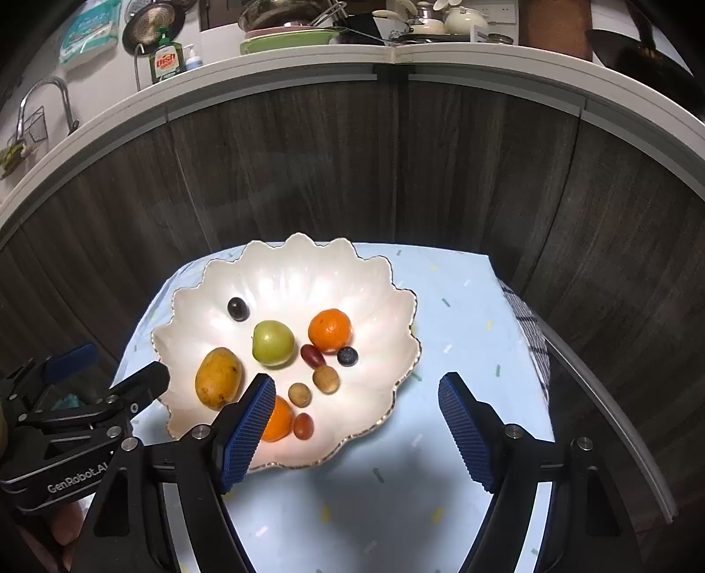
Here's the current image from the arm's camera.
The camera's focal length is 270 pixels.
pixel (387,206) z-depth: 63.0 cm.
spatial distance pixel (571,333) to pixel (387,206): 49.3 cm.
pixel (404,251) depth value: 41.6 cm.
distance pixel (404,251) to pixel (434,424): 26.8 cm.
